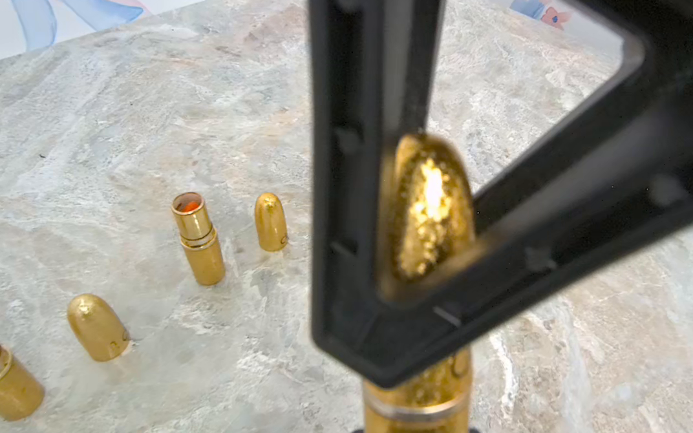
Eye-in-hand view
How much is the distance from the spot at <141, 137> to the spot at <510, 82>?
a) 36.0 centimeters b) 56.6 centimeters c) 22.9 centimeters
a) 36.0 centimeters
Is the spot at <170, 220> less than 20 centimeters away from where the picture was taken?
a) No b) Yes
a) No
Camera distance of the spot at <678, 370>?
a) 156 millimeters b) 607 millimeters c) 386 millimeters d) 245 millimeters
d) 245 millimeters
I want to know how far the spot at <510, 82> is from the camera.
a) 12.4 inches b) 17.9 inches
b) 17.9 inches
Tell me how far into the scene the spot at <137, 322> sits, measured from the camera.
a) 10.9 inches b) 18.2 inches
a) 10.9 inches
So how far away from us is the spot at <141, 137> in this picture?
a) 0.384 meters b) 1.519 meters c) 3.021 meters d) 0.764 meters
a) 0.384 meters
